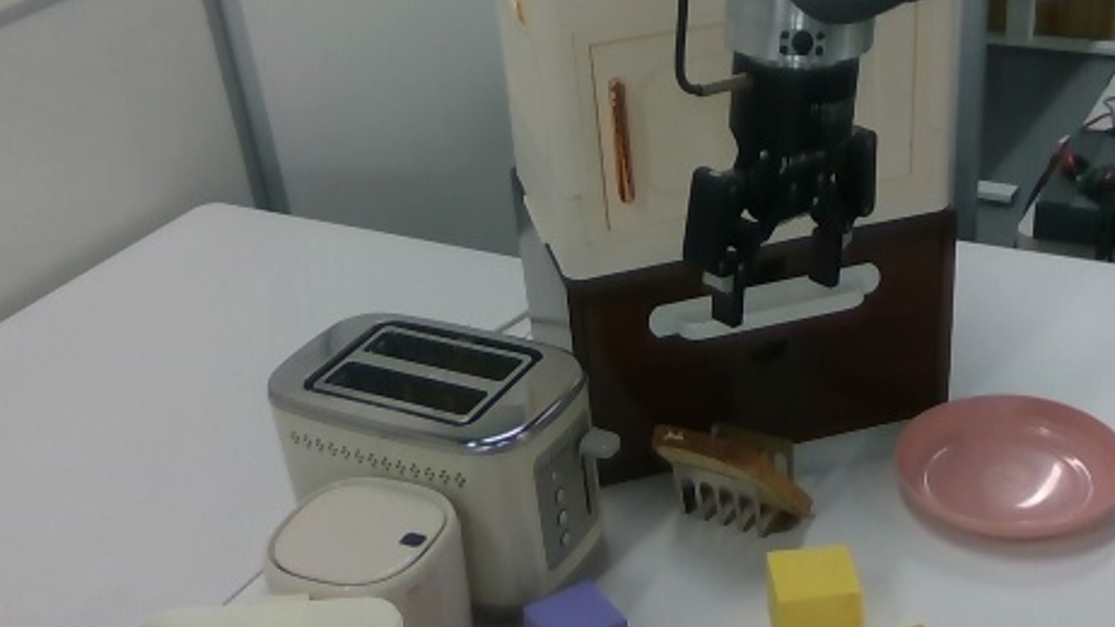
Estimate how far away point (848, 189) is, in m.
0.975
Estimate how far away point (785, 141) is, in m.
0.865
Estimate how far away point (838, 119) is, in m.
0.867
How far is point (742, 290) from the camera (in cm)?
91.1
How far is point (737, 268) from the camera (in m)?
0.898
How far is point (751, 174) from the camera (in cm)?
88.1
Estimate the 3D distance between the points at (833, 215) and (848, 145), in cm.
4.5
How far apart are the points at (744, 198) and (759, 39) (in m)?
0.105
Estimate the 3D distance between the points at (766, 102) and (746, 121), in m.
0.020
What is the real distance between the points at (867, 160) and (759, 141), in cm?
10.4
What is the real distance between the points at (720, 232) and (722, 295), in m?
0.051
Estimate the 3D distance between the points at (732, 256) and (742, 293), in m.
0.027
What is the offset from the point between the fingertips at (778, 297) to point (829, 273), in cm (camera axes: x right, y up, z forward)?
3.5, 1.7, 1.8
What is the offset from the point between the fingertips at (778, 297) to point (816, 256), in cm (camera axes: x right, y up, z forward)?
2.8, 2.9, 2.2
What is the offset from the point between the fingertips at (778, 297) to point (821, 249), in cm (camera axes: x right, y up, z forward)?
3.0, 3.3, 1.6
